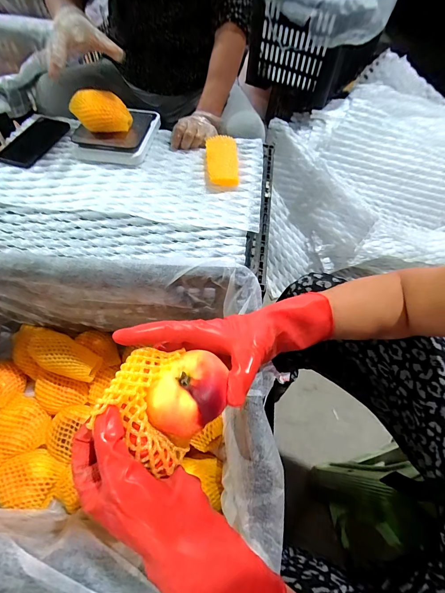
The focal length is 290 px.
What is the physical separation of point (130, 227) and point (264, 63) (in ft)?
3.40

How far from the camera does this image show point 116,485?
0.20m

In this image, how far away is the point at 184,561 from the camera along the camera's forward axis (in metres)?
0.19

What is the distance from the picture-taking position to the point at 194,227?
0.52 meters

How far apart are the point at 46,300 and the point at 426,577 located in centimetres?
57.6

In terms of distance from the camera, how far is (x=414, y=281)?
0.36 m

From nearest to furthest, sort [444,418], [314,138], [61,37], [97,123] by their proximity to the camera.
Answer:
[444,418] → [61,37] → [97,123] → [314,138]

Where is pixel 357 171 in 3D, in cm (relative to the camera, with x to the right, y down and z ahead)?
(45.2, -42.2, 98.0)

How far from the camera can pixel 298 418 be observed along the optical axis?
0.81m

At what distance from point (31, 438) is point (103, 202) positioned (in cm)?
42.2

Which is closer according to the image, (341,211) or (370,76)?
(341,211)

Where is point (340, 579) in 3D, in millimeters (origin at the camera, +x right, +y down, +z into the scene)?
(118, 283, 301)

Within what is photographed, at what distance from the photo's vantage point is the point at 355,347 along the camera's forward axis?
41.4 cm

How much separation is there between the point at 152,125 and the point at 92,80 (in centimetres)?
29.0

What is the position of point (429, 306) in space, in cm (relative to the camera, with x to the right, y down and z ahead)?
(23.5, 1.0, 33.8)

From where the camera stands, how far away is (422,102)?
100.2cm

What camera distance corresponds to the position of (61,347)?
1.618 feet

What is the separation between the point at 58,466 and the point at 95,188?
1.607 feet

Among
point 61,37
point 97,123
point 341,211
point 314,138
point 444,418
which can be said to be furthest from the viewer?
point 314,138

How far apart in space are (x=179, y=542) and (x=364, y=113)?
46.03 inches

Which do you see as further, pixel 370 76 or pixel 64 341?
pixel 370 76

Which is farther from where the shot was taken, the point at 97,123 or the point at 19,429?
the point at 97,123

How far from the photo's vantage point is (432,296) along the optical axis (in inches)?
13.33
